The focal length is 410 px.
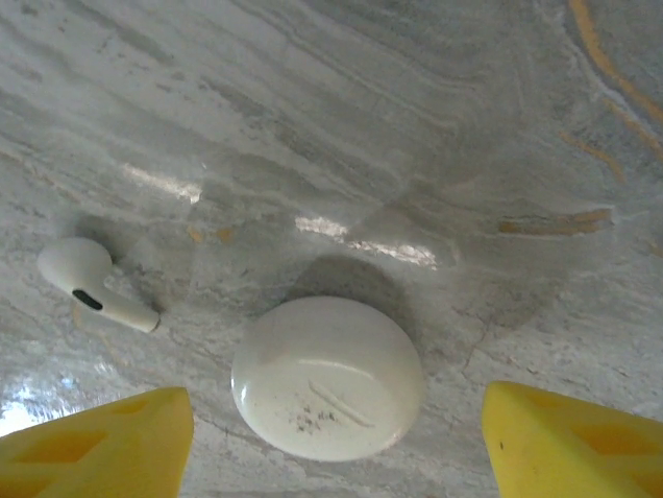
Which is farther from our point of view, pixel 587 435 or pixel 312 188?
pixel 312 188

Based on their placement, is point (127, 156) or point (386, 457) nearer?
point (127, 156)

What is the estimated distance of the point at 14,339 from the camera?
0.12 m

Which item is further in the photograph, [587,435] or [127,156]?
[127,156]

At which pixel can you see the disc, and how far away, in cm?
[327,377], 9.2 cm

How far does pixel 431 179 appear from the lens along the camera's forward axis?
0.291 ft

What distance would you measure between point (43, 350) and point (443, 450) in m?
0.13

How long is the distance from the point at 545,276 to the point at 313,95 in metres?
0.07

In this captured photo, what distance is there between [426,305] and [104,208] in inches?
3.31

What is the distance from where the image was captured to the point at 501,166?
86 millimetres

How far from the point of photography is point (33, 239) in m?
0.11

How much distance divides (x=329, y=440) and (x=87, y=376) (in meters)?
0.08

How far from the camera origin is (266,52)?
0.259ft

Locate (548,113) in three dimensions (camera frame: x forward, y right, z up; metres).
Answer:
(0.080, 0.043, 0.027)

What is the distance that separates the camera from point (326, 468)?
0.471ft

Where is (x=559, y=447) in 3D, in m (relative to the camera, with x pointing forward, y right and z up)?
(0.063, 0.036, -0.031)

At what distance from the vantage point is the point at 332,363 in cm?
9.0

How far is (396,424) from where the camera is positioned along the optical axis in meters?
0.10
